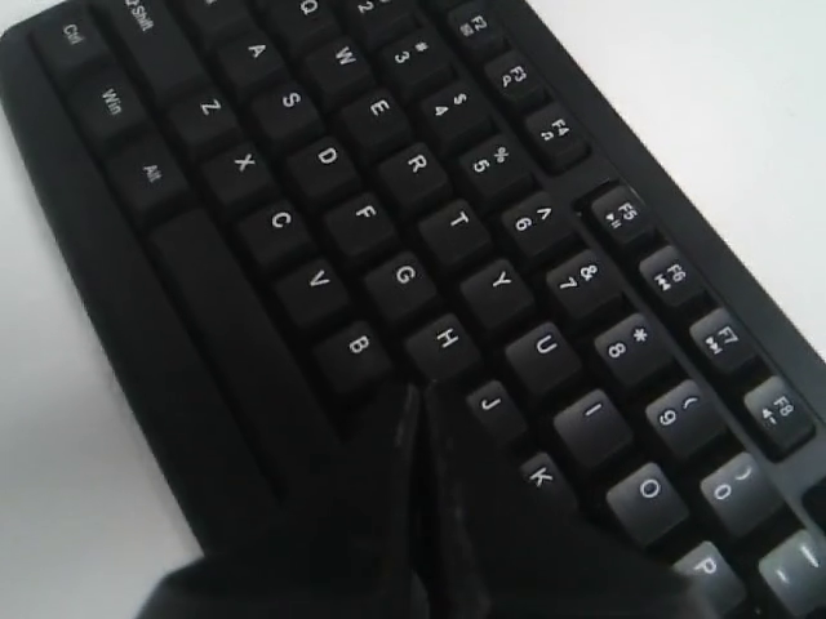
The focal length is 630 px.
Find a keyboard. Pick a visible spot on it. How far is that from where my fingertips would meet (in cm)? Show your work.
Where the fingertips would meet: at (420, 462), depth ≈ 12.0 cm
Keyboard: at (311, 200), depth ≈ 15.9 cm
Forward = object depth - fingertip depth = 15.9 - 12.0 = 3.9 cm
Right of the fingertips ≈ -2.7 cm
Down from the fingertips ≈ -5.5 cm
Total distance = √(forward² + right² + down²) = √(3.9² + (-2.7)² + (-5.5)²) = 7.3 cm
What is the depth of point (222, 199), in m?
0.158
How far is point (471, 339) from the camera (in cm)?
14.9
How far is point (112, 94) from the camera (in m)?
0.168
